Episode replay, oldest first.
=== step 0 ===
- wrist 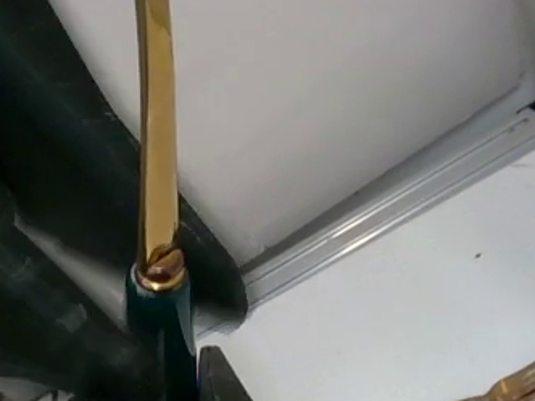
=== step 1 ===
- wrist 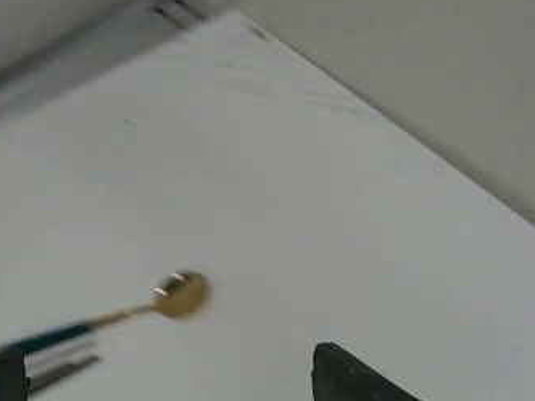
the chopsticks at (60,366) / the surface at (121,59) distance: 39cm
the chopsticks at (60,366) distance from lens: 48cm
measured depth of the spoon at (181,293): 53cm
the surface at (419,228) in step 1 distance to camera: 59cm
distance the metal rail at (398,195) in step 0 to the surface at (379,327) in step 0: 19cm
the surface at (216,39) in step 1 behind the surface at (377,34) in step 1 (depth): 12cm
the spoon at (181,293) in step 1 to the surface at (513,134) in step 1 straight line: 31cm
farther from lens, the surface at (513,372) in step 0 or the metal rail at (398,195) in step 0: the metal rail at (398,195) in step 0
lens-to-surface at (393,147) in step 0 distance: 77cm
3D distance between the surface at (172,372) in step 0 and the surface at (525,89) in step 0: 76cm
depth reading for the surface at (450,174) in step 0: 68cm
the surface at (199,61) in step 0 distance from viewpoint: 64cm
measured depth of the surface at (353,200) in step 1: 61cm
